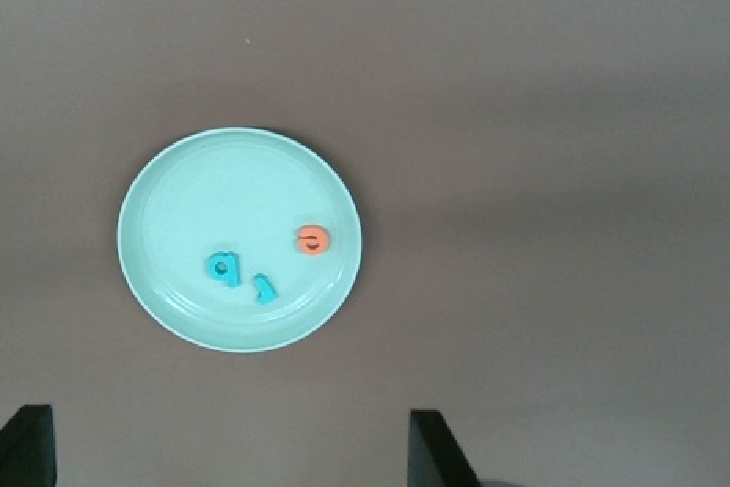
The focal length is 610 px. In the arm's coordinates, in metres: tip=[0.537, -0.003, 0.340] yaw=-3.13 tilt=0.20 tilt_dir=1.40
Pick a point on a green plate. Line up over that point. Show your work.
Green plate: at (184, 194)
Where the gripper would land: (274, 146)
Gap right in the image ≈ -0.074 m
Gap up in the image ≈ -0.040 m
Image right, in the arm's axes = (cos(yaw), sin(yaw)) = (cos(-3.13), sin(-3.13)) = (-1.000, -0.012)
Image up, in the arm's axes = (-sin(yaw), cos(yaw)) = (0.012, -1.000)
Move = gap right × image right + gap up × image up = -0.074 × (-1.000, -0.012) + (-0.040) × (0.012, -1.000) = (0.074, 0.041) m
New position = tip + move = (0.537, -0.003) + (0.074, 0.041) = (0.611, 0.038) m
Length of the move = √(0.074² + 0.041²) = 0.085 m
Lined up already (within 0.02 m)? 0.085 ≥ 0.02, so no
